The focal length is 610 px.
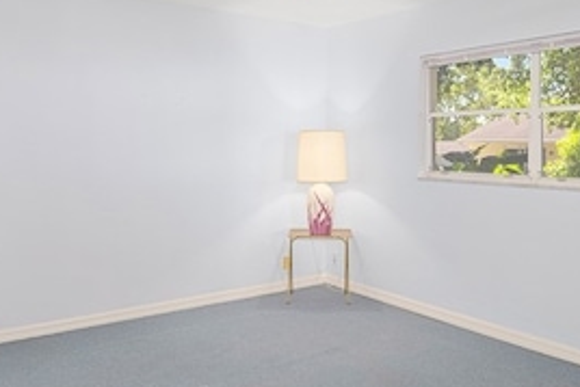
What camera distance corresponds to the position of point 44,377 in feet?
11.6

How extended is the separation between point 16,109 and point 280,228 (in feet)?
7.63

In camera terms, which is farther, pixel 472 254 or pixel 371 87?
pixel 371 87

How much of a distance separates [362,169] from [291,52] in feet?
3.94

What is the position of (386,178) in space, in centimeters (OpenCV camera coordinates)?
(81, -14, 502)

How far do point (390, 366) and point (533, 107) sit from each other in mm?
1932

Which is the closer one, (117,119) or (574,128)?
(574,128)

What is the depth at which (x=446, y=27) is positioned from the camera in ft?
14.4

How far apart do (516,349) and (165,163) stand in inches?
111

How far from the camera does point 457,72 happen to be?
4.52 metres

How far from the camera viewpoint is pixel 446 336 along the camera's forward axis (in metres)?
4.20

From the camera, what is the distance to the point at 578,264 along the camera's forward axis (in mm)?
3647

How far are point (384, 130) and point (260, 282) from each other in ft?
5.46

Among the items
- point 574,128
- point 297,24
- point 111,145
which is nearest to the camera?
point 574,128

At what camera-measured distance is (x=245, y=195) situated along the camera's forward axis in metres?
5.16

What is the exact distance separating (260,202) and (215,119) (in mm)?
815

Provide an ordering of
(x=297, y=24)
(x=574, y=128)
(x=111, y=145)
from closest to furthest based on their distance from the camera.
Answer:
(x=574, y=128)
(x=111, y=145)
(x=297, y=24)

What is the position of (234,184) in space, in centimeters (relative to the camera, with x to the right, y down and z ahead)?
(-45, -9, 509)

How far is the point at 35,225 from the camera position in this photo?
4.21 m

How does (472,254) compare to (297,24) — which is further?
(297,24)

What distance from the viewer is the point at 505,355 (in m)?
3.82

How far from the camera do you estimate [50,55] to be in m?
4.18

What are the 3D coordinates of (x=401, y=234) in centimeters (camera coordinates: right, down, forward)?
(91, 32, 491)
